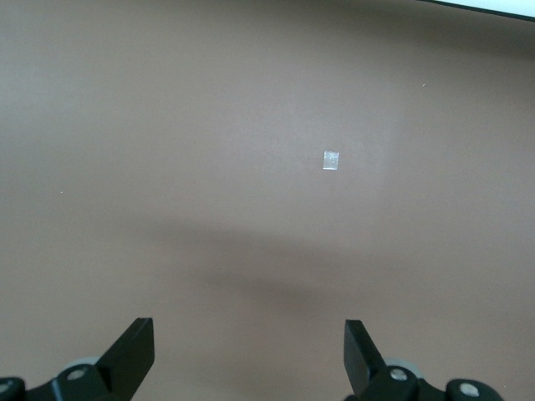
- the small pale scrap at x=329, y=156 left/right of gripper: Right
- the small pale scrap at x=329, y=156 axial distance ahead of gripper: 15 in
